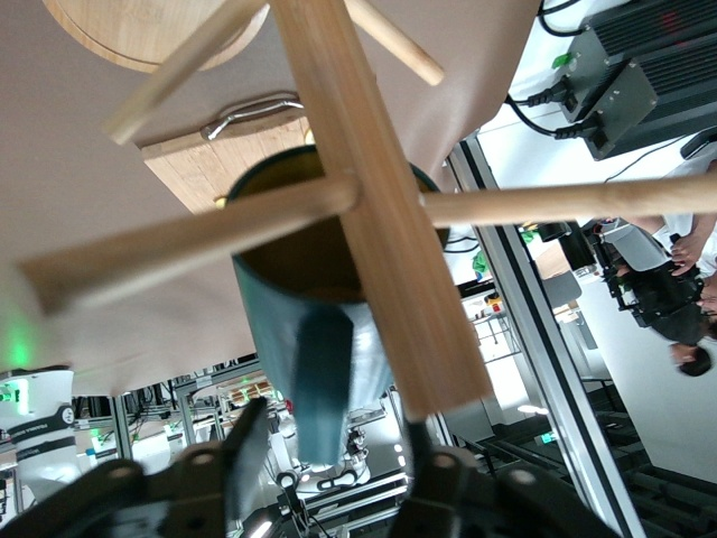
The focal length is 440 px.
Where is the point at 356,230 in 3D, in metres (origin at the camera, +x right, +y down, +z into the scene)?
(-0.001, -0.012, 0.117)

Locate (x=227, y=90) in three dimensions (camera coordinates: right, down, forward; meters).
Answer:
(-0.118, -0.161, 0.380)

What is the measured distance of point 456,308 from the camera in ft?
0.366

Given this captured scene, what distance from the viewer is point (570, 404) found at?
0.494m

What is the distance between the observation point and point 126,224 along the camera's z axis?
535 mm

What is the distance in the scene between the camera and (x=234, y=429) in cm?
13.5

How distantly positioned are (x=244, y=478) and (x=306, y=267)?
0.066 m

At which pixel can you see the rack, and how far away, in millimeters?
(381, 248), 114 millimeters

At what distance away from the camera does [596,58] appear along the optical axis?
1.504ft

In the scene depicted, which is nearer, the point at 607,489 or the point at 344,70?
the point at 344,70

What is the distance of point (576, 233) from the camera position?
4.006 feet

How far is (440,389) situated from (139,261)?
72 mm

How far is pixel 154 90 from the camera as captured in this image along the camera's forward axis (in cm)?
15.0

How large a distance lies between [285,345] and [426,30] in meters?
0.358

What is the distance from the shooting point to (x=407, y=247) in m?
0.113

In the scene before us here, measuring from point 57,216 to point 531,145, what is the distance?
0.675 metres

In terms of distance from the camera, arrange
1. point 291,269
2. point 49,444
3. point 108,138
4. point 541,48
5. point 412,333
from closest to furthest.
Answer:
point 412,333, point 291,269, point 108,138, point 541,48, point 49,444

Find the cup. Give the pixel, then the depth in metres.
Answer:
[281, 325], 0.131 metres

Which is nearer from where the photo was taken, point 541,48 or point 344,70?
point 344,70
